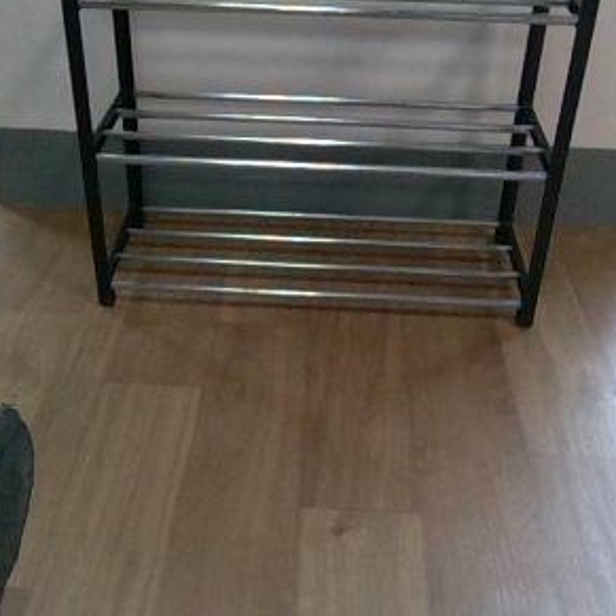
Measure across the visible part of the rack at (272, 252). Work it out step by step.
Real size ≈ 51.8 cm
Edges: (66, 32), (593, 32)
Size in pixels = 593 − 66 = 527 px
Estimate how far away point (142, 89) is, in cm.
112.6
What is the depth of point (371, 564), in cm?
67.1
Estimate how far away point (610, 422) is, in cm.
80.8
